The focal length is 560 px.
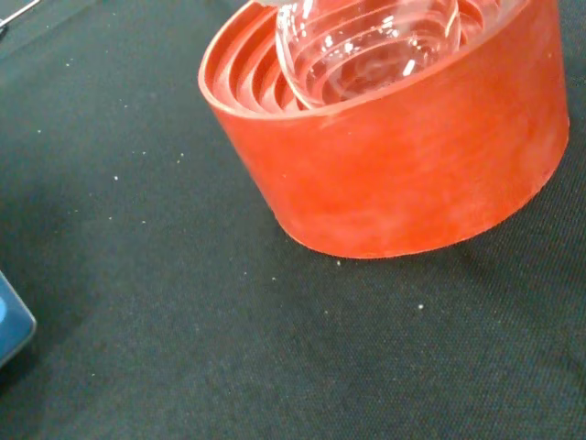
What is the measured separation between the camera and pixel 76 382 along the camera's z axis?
0.164 meters

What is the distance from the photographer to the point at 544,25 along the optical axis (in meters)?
0.125

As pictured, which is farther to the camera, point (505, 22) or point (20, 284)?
point (20, 284)

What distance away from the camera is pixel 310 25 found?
14.8 cm

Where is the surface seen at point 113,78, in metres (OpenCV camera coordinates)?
(-0.100, -0.078, 0.310)

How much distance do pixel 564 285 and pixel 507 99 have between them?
44mm

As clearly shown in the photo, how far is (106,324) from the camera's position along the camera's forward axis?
0.176 metres

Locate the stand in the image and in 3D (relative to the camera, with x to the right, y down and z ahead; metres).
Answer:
(393, 165), at (0.022, -0.013, 0.127)

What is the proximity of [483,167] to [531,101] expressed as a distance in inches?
0.72

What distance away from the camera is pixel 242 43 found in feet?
0.566

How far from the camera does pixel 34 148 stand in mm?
286

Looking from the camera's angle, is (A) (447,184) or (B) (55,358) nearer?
(A) (447,184)

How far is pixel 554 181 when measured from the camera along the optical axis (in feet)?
0.486

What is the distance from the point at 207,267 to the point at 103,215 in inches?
2.57

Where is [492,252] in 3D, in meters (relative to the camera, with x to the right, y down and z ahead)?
(0.049, 0.008, 0.141)

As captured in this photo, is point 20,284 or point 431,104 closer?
point 431,104

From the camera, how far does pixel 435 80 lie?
0.114 metres
